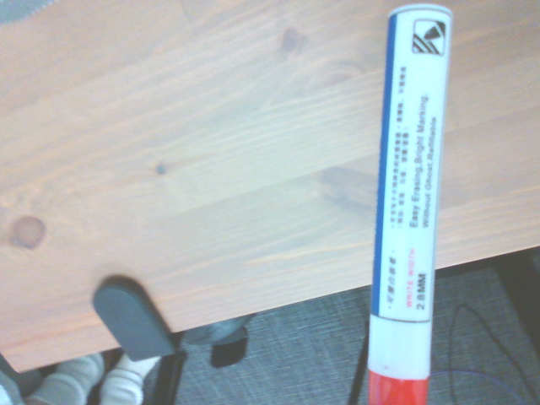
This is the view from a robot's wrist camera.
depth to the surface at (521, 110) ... 269 mm.
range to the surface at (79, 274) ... 353 mm.
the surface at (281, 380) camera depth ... 1189 mm.
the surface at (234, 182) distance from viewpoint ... 308 mm.
